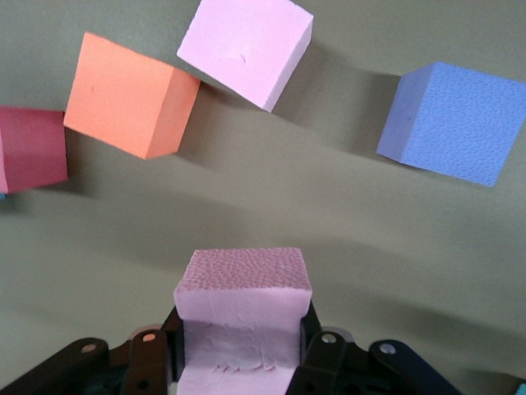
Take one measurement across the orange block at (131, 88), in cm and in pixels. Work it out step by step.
Real size ≈ 6.1 cm
Edges: (109, 144), (145, 56)
Apparent size = √((145 - 109)² + (144 - 56)²) = 95 px
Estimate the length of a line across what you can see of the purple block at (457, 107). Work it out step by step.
Real size ≈ 6.2 cm
Edges: (440, 174), (468, 69)
Apparent size = √((468 - 440)² + (174 - 69)²) = 109 px
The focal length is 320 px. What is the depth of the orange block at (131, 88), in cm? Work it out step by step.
Depth = focal length × real size / apparent size = 320 × 6.1 / 95 = 20.5 cm
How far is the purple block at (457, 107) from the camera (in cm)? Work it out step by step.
Depth = focal length × real size / apparent size = 320 × 6.2 / 109 = 18.2 cm
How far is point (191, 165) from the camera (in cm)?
27.0
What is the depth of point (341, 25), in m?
0.235
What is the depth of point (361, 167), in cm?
25.8
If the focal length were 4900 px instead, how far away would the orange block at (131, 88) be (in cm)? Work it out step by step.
Depth = focal length × real size / apparent size = 4900 × 6.1 / 95 = 314.6 cm
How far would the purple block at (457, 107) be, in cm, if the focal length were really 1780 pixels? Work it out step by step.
Depth = focal length × real size / apparent size = 1780 × 6.2 / 109 = 101.2 cm
